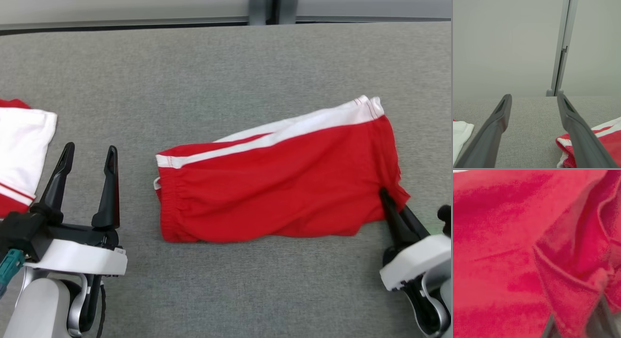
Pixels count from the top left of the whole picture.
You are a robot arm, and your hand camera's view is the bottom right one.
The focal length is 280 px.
> how far away is point [455, 243] from the camera in this shot
1: 15.3cm
2: 33.7cm
1
> how far away is point [459, 208] from the camera in this shot
1: 16.0cm
2: 10.6cm
3: 7.0cm
1
> how far away is point [613, 201] from the camera in this shot
1: 23.8cm
2: 45.0cm
3: 12.6cm
4: 85.0cm
3
> how far away is point [522, 254] from the camera in this shot
1: 21.8cm
2: 13.3cm
2
> how far away is point [613, 300] from the camera in this shot
1: 42.2cm
2: 86.9cm
3: 20.5cm
4: 10.0cm
4
> how far away is point [484, 270] from the camera in this shot
1: 29.8cm
2: 20.1cm
3: 13.5cm
3
> 7cm — is point [474, 333] closer than that to the camera?
1: Yes
2: No
2
